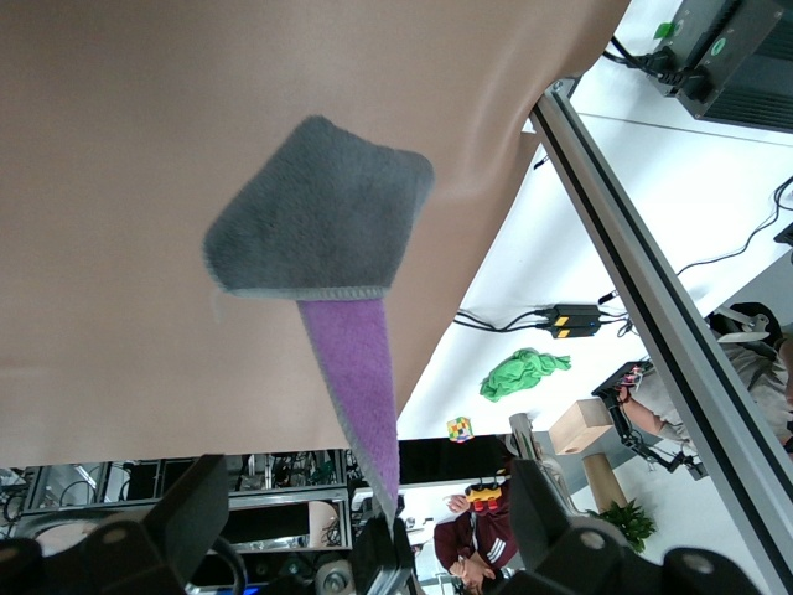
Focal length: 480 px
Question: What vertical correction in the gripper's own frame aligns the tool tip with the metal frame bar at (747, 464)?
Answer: down by 66 mm

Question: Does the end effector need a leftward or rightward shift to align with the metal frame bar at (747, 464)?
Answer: right

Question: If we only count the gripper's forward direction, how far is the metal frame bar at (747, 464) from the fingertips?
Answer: 165 mm

